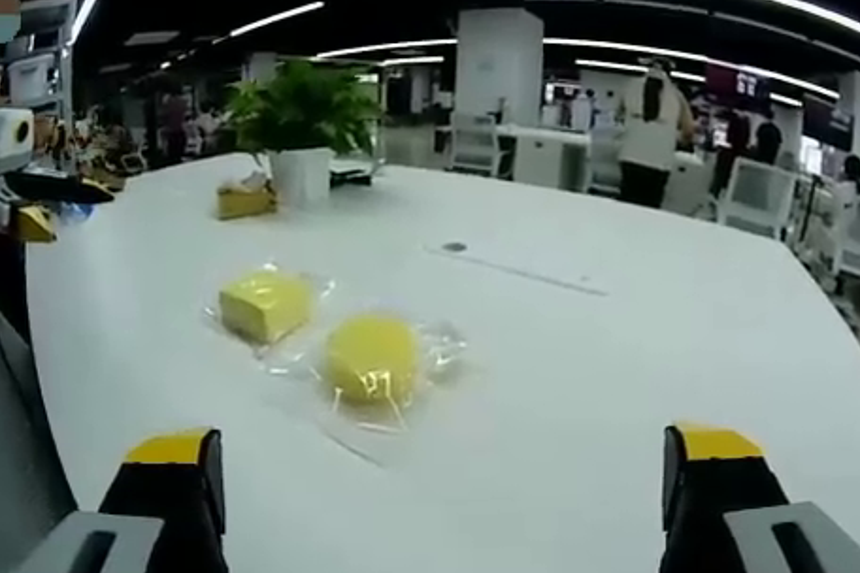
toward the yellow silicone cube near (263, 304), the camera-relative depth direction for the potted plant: closer
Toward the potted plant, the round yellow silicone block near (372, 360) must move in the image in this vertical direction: up.
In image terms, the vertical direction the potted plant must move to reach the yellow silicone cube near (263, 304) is down.
